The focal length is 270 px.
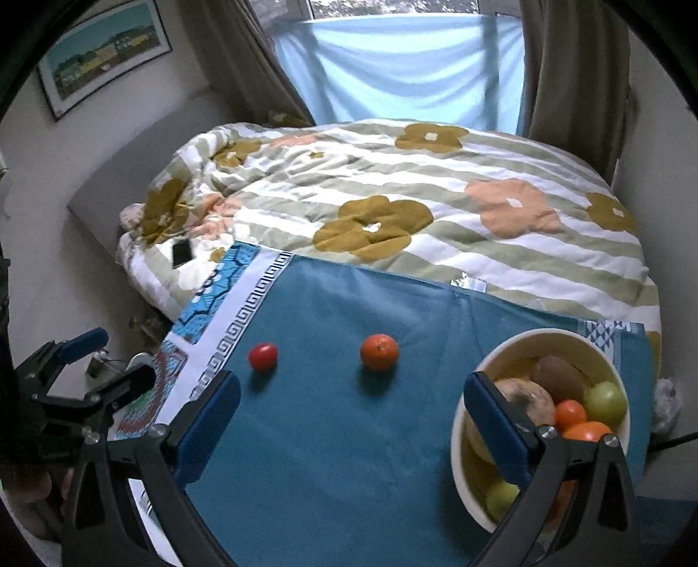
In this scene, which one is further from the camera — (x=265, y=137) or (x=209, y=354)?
(x=265, y=137)

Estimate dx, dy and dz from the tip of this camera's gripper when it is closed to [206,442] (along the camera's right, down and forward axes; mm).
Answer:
(-51, 14, -56)

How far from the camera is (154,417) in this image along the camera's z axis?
0.260 metres

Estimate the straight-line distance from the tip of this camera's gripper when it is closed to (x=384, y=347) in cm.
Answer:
11.6

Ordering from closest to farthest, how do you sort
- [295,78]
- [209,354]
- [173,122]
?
[209,354], [173,122], [295,78]

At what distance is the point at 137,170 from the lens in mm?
850

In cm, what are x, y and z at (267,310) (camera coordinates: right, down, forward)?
(-10.3, 1.7, 32.6)

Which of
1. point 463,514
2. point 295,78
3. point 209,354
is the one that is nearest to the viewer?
point 463,514

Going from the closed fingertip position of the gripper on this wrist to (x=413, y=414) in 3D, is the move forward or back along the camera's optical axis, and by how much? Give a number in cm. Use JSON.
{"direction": "forward", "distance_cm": 9.6}

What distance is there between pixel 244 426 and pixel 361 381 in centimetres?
13.6

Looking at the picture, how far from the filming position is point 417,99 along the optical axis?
107.5 cm

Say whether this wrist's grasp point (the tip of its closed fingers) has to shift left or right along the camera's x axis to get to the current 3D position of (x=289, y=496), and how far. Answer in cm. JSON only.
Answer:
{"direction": "left", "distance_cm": 5.8}

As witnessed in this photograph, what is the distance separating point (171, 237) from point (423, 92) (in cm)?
135.0

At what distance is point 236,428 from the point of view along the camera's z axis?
0.244 metres

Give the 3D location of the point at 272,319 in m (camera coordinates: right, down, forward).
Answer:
(-0.094, 0.027, 0.318)

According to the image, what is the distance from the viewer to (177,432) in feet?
0.209

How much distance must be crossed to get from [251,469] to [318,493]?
0.074 metres

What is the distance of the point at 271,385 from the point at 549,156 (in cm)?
112.7

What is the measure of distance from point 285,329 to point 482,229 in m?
0.529

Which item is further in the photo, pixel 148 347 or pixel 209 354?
pixel 148 347

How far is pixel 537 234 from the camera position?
1.786 feet

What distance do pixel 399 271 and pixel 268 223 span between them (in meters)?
0.443

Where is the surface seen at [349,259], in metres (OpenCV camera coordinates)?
(0.000, -0.084, 0.594)

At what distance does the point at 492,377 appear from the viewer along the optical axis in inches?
8.26

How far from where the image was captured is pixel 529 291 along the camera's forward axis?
469mm

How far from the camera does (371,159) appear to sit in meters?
0.862

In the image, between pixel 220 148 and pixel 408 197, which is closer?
pixel 408 197
